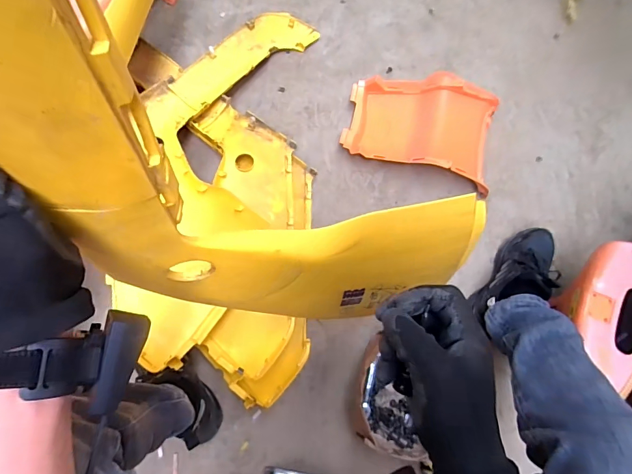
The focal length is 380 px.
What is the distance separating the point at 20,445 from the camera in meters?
0.219

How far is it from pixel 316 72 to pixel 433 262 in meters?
0.705

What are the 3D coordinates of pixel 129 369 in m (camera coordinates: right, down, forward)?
(-0.139, 0.099, 0.282)

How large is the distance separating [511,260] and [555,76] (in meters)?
0.542

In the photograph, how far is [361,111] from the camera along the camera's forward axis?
93.1 centimetres

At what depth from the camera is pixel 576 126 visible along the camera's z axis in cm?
98.2

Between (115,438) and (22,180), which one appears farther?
(115,438)

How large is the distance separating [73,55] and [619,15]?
1.354 metres

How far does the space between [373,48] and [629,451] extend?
0.961 meters

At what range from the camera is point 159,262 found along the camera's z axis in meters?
0.331

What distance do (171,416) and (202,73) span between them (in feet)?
2.385

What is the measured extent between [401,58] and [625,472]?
0.944 metres

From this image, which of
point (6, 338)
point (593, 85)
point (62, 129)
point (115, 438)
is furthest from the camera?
point (593, 85)

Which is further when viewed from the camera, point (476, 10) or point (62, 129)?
point (476, 10)

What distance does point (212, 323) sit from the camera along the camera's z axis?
0.701 meters

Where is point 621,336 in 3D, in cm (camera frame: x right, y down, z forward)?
(53.2, 17.4, 68.6)

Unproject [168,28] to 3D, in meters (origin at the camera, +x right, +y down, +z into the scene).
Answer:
(-0.386, -0.546, 0.994)

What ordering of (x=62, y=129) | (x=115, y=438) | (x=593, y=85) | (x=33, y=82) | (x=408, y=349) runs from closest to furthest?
(x=33, y=82) < (x=62, y=129) < (x=408, y=349) < (x=115, y=438) < (x=593, y=85)

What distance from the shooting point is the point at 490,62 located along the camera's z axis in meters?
1.024

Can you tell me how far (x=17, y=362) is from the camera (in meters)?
0.218

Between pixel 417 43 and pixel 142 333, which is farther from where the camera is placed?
pixel 417 43

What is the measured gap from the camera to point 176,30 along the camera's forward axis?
994 millimetres

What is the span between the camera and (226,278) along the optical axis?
0.400m
